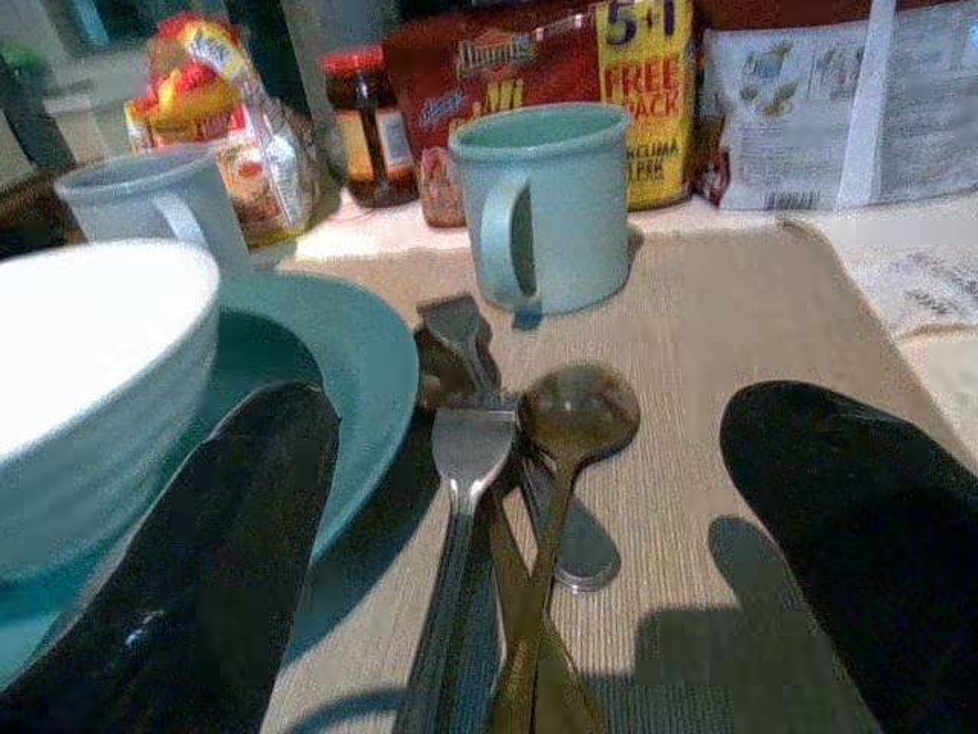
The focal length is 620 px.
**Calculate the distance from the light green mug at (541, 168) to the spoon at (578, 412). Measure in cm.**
about 9.7 centimeters

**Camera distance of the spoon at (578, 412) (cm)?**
about 21.1 centimeters

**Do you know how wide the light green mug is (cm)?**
about 6.9 centimeters

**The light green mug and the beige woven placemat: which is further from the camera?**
the light green mug

